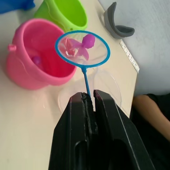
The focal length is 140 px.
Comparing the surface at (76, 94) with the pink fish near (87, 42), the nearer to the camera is the surface at (76, 94).
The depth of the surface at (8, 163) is 22.3 centimeters.
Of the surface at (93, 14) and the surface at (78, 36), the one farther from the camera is the surface at (93, 14).
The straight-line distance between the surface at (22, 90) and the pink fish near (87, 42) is 16.5 centimeters.
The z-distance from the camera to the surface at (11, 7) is 29.5 centimeters.
